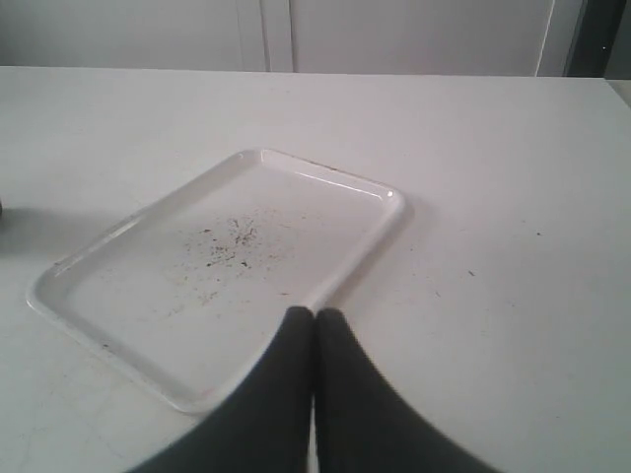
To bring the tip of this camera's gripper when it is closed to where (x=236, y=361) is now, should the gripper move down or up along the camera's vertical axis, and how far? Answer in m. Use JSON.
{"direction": "down", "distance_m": 0.060}

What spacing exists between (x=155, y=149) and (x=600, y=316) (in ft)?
1.476

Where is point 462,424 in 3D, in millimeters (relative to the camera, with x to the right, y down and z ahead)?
(81, 113, 266)

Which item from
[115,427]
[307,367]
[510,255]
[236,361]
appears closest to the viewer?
[307,367]

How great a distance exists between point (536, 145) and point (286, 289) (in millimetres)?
329

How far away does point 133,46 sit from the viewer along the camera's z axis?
3.914ft

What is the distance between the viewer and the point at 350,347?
0.094m

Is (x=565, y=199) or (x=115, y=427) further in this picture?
(x=565, y=199)

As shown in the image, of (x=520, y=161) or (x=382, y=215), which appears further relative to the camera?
(x=520, y=161)

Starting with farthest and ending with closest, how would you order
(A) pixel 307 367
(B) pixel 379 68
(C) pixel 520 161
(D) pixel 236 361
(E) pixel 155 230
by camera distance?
(B) pixel 379 68 > (C) pixel 520 161 > (E) pixel 155 230 > (D) pixel 236 361 > (A) pixel 307 367

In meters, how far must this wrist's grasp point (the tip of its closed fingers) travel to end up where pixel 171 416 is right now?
0.194

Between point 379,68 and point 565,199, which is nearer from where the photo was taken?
point 565,199

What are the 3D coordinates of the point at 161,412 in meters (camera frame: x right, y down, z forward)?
(-0.087, 0.112, 0.279)

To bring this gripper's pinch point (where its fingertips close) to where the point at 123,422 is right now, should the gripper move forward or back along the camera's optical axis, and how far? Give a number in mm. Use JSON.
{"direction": "forward", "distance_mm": 155}

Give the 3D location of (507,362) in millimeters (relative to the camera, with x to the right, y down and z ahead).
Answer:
(117, 89, 298)

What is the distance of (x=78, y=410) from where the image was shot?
28.3 centimetres

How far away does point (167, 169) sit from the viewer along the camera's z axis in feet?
1.660

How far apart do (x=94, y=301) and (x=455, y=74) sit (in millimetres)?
982

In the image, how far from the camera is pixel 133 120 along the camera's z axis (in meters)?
0.610

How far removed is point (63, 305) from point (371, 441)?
0.343 meters

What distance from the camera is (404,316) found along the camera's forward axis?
1.083 feet

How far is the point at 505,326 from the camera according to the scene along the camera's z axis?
0.321 m

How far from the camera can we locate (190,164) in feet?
1.685

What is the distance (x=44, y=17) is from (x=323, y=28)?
67.7 centimetres

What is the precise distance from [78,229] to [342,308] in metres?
0.248

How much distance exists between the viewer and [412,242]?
0.394 meters

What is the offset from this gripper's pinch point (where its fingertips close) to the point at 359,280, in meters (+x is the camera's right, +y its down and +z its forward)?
(0.034, 0.016, 0.240)
